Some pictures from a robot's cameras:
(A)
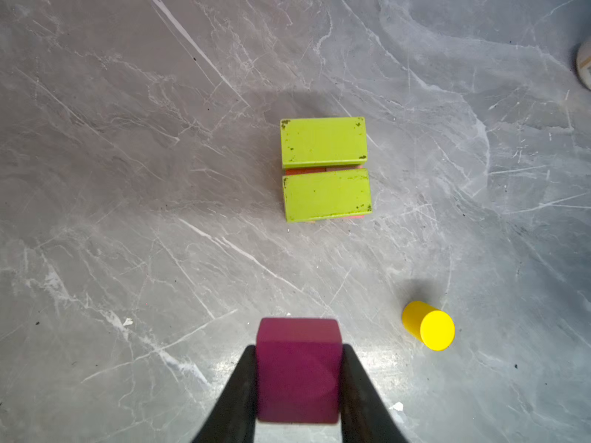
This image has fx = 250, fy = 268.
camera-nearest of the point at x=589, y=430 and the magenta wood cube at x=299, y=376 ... the magenta wood cube at x=299, y=376
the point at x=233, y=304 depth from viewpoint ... 22 centimeters
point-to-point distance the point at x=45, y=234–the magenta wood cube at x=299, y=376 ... 25 centimeters
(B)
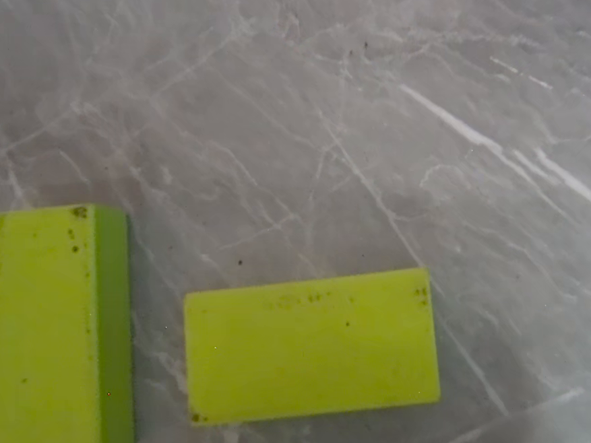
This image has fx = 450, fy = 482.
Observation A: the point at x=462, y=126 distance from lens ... 24 centimeters
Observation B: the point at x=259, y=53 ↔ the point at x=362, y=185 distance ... 5 centimeters
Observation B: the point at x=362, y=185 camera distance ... 12 centimeters
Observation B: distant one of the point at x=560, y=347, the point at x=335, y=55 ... the point at x=335, y=55
